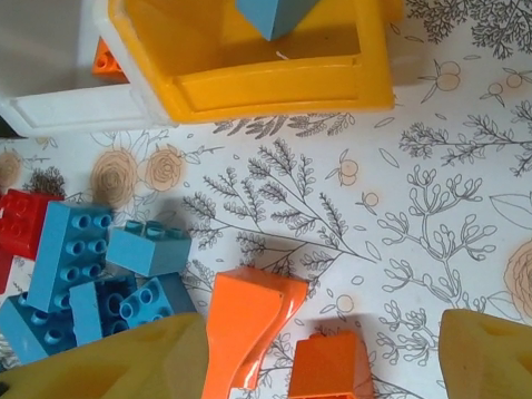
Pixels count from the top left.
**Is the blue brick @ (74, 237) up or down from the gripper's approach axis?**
For pointing at the blue brick @ (74, 237), the required vertical shift in the gripper's frame is down.

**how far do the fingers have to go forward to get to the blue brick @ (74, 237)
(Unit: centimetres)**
14.9cm from the fingertips.

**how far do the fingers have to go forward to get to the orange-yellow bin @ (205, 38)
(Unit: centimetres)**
18.5cm from the fingertips.

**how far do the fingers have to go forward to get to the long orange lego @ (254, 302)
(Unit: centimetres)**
9.0cm from the fingertips.

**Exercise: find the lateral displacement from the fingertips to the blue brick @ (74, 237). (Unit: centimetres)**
Maybe 14.7cm to the left.

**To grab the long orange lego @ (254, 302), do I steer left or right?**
It's left for the long orange lego @ (254, 302).

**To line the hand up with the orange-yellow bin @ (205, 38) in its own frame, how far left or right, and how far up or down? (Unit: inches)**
It's 2.5in to the left and 1.3in up.

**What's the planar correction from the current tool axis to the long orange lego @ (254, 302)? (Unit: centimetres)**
Move the gripper 3.1cm to the left and 7.4cm down.

